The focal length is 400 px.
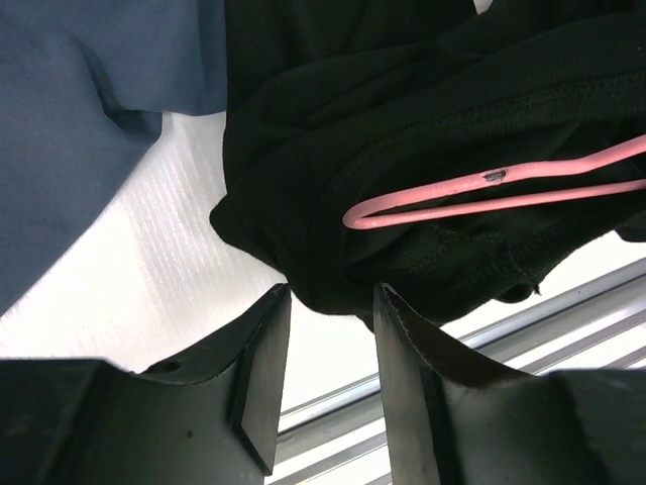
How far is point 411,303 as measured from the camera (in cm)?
16.3

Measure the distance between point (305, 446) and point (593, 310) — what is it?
215mm

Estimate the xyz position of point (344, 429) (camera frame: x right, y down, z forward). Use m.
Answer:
(0.010, 0.110, 0.231)

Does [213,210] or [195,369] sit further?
[213,210]

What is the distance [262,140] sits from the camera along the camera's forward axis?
139mm

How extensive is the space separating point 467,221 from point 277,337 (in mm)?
87

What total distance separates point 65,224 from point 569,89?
0.637 ft

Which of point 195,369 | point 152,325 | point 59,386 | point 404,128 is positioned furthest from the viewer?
point 152,325

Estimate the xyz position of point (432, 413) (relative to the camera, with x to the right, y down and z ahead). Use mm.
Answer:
(15, 25, 57)

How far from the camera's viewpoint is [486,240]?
153 mm

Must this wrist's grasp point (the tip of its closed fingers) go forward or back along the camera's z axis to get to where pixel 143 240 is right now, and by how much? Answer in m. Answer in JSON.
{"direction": "forward", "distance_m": 0.029}

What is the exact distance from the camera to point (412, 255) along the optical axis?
152mm

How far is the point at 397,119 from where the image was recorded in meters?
0.127

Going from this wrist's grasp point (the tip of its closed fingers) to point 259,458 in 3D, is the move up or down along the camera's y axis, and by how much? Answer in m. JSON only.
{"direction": "down", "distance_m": 0.027}

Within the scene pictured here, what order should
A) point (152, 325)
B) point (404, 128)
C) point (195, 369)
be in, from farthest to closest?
point (152, 325) > point (404, 128) > point (195, 369)

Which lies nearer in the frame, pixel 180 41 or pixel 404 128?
pixel 404 128

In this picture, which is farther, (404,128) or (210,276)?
(210,276)

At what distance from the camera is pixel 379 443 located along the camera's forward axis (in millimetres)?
237

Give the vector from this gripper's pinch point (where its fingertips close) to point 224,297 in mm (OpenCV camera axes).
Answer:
(-52, 8, 45)

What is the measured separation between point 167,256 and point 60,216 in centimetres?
4.5

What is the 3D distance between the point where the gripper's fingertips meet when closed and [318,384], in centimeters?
9.2

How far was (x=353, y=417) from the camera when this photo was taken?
232mm

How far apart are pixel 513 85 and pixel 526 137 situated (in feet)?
0.065

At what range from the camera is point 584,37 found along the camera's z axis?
0.126 meters

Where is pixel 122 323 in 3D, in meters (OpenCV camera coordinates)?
(-0.096, 0.038, 0.183)

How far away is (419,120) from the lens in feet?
0.411

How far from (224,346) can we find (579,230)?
14.5 centimetres
